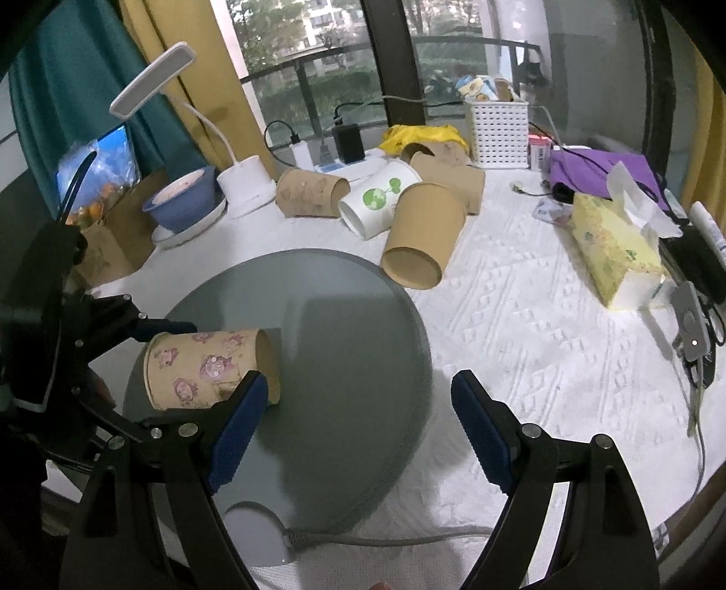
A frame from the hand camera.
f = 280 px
* **the point at column 556, row 215 depth estimate (inches):** 10.2
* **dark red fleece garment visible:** no
* **the plain brown cup near column 424, row 235 z distance from camera (inches):** 8.1
* **closest to lens, the point at column 262, row 519 or the mat near column 354, row 345:** point at column 262, row 519
* **depth reading for the white cup (inches):** 10.8
* **white textured tablecloth (x, y):** column 545, row 326
* **the point at column 232, row 406 depth (from camera) (inches):** 3.2
